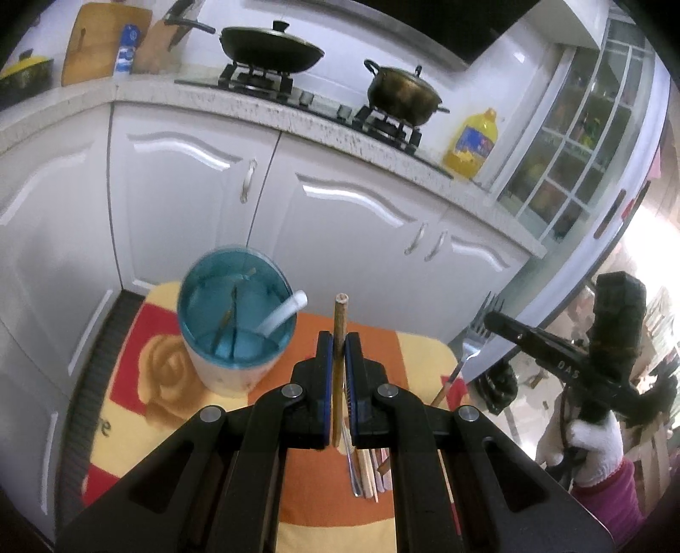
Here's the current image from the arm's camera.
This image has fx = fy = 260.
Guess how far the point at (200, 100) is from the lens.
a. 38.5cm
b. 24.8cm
a.
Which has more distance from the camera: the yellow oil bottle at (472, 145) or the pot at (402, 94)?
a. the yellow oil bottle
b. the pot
a.
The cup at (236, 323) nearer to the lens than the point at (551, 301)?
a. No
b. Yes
b.
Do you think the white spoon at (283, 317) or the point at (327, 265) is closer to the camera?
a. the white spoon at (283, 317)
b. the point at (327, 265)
a.
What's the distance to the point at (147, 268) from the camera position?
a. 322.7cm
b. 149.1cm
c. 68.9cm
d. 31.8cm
c.
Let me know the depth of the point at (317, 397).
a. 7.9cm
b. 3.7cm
a.
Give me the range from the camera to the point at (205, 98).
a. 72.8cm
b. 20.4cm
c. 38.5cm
c.
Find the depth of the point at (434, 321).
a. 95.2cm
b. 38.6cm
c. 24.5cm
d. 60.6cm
a.
